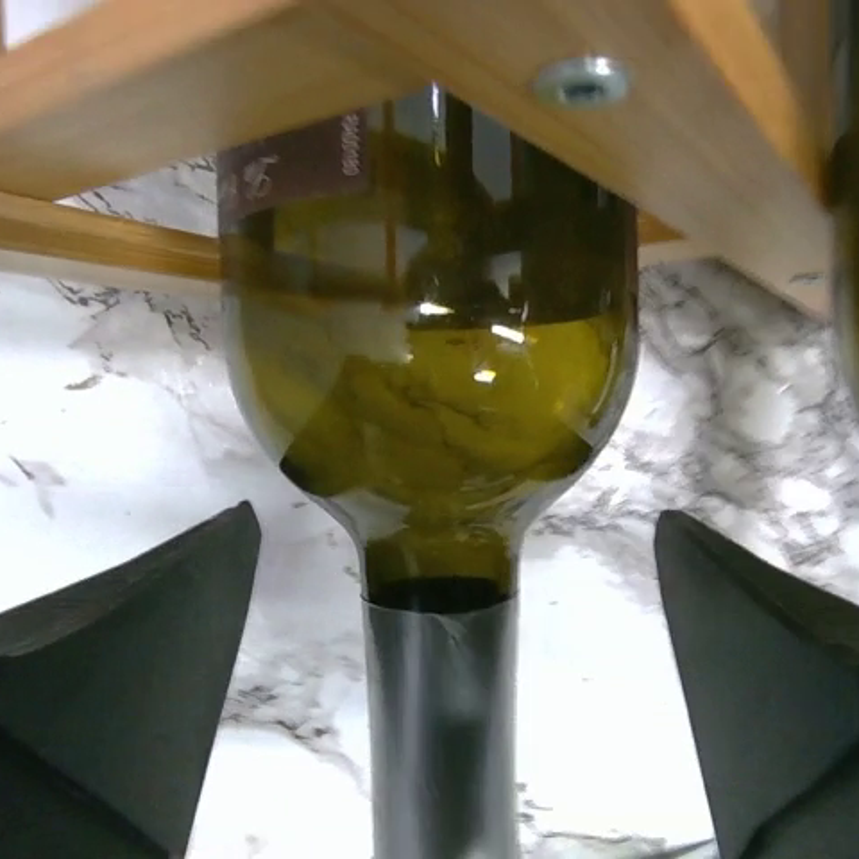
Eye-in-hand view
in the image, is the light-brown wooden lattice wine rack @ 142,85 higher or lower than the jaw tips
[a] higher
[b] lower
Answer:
[a]
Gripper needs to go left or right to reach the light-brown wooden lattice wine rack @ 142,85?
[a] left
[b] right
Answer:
[a]
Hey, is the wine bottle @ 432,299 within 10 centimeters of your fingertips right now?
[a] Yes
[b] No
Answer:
[a]
